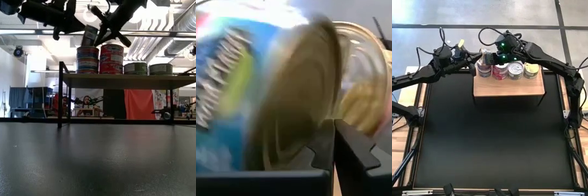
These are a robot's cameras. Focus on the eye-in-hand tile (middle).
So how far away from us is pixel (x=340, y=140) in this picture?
0.08 m
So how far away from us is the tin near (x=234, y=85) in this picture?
0.08 m
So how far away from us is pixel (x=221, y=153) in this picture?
0.08 m
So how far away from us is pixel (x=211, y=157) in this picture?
0.08 m
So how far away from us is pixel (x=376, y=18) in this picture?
1.31 m
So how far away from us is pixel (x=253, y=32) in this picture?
0.08 m
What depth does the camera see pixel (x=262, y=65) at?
0.08 m
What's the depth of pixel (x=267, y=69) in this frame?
0.08 m
